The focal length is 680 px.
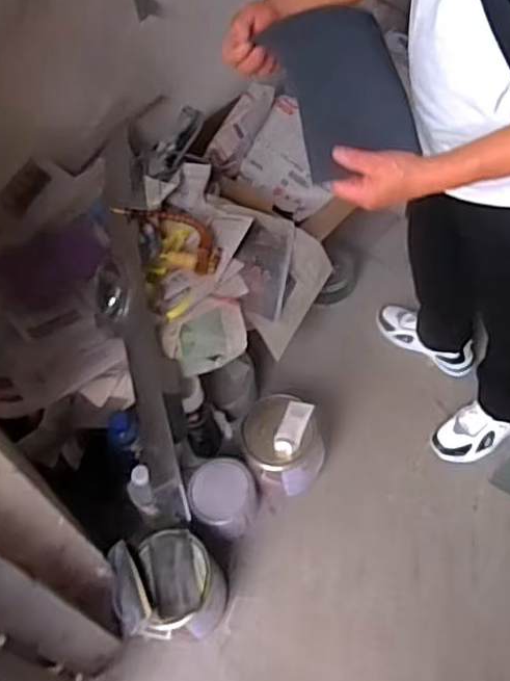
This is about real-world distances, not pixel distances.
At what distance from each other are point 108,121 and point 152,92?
5.12 inches

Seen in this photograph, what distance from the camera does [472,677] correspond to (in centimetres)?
133.3

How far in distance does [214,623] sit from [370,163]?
1009 millimetres

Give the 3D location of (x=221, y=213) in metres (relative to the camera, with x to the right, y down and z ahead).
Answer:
(-0.073, -0.288, 1.480)

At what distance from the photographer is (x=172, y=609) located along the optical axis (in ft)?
4.22

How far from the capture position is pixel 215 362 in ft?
4.37

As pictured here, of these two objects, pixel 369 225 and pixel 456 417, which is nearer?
pixel 456 417

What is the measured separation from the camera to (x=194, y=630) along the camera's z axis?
1398 mm

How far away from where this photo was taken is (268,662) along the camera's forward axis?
138.4 cm

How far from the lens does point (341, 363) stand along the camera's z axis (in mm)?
1706

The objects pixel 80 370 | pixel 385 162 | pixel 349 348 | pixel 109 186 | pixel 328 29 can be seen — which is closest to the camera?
pixel 385 162

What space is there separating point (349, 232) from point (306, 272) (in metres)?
0.28

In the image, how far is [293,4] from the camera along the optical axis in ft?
2.73

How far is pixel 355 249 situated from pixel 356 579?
0.79 metres

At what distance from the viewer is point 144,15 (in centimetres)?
146.2

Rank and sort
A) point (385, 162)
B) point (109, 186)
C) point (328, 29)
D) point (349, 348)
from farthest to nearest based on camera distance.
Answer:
1. point (349, 348)
2. point (109, 186)
3. point (328, 29)
4. point (385, 162)

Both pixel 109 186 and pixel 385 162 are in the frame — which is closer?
pixel 385 162

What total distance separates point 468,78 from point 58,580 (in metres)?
1.01

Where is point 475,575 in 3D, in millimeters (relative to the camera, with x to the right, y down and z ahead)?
(437, 448, 1417)

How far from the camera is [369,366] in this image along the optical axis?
1.67m

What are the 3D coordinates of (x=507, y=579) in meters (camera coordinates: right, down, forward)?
(0.494, 0.451, 1.398)

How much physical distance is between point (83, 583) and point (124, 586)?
0.244 ft
